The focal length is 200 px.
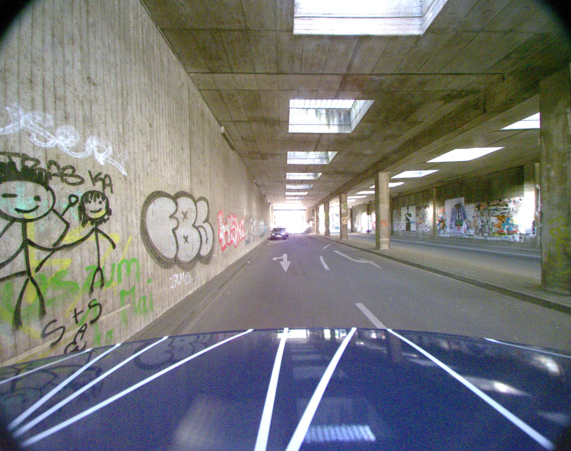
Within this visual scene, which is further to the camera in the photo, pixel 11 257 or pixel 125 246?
pixel 125 246

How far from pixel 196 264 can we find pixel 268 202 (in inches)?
907

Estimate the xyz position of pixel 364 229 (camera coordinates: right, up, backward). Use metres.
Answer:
(13.14, -0.27, -33.70)

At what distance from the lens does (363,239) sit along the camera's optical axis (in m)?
20.5

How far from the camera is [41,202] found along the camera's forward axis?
1.77 m

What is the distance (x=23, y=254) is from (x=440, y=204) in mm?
21859

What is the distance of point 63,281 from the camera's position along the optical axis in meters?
1.92

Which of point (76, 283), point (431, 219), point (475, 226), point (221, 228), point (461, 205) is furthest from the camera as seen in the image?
point (431, 219)

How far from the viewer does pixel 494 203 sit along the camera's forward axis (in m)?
12.8

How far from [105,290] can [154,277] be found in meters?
0.88

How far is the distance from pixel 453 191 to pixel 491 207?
3.17 metres

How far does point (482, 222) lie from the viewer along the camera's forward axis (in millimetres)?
13546

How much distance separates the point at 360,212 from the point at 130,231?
1429 inches

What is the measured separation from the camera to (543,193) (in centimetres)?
382

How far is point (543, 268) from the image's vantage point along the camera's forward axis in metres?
3.82

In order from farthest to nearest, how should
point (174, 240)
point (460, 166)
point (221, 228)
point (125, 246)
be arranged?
point (460, 166) → point (221, 228) → point (174, 240) → point (125, 246)

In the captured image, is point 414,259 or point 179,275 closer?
point 179,275

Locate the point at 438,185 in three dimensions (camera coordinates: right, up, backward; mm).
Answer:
(12924, 3590, -17042)

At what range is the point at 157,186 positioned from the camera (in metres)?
3.38

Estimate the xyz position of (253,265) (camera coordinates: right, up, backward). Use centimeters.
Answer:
(-142, -164, -866)

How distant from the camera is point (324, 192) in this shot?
65.0 ft

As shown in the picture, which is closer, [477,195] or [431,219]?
[477,195]

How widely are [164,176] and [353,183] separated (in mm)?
12834
